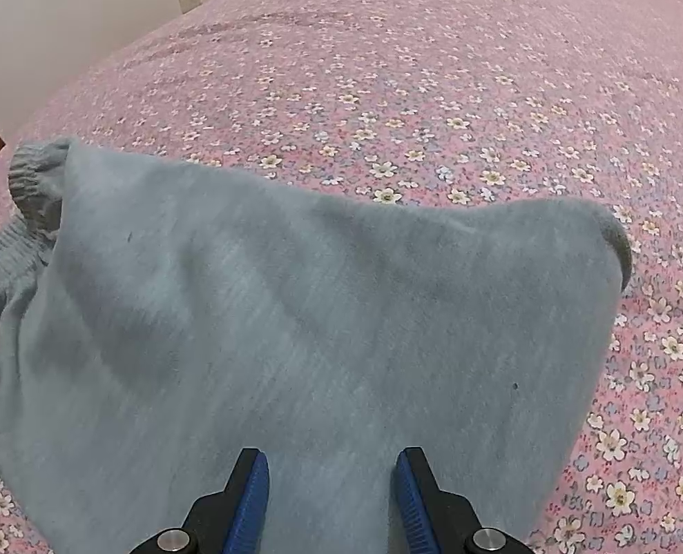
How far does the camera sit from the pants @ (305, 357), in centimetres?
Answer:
Maybe 11.3 cm.
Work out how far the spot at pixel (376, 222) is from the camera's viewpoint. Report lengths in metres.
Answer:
Approximately 0.132 m.
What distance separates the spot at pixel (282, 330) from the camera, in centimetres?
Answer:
About 11.7 cm.
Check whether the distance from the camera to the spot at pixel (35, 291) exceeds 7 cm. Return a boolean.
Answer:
true
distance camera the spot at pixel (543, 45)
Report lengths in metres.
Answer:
Maybe 0.270 m.
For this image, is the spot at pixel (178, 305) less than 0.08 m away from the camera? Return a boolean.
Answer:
false
